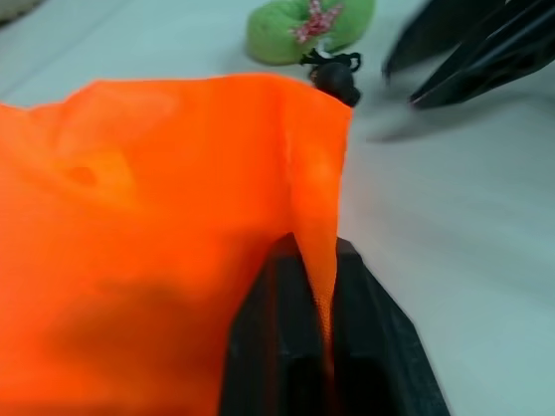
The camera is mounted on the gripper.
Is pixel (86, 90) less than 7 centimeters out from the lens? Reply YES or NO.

NO

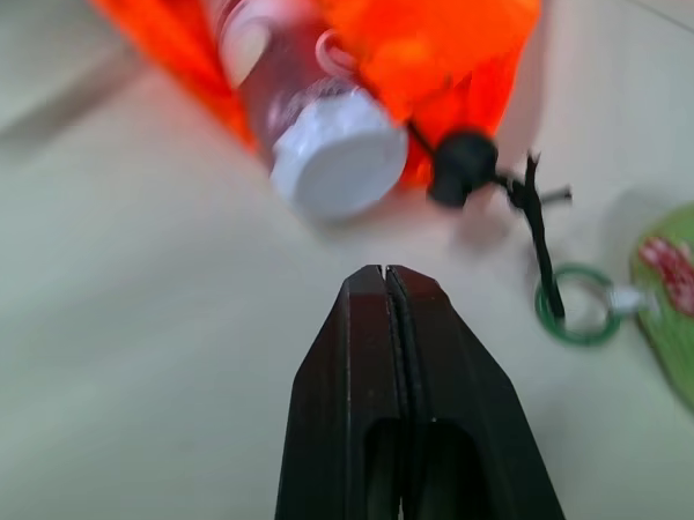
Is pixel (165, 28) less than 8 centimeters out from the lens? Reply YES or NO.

NO

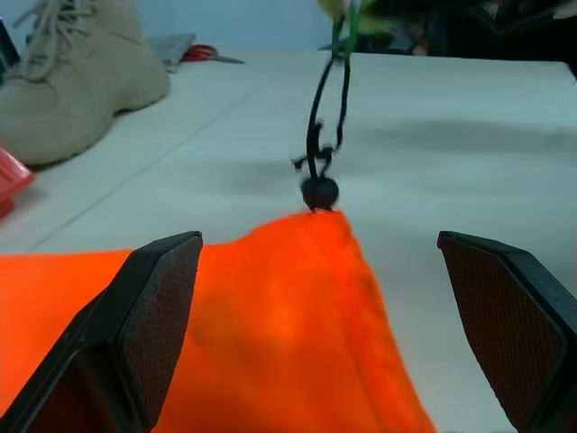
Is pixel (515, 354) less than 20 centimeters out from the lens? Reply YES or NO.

YES

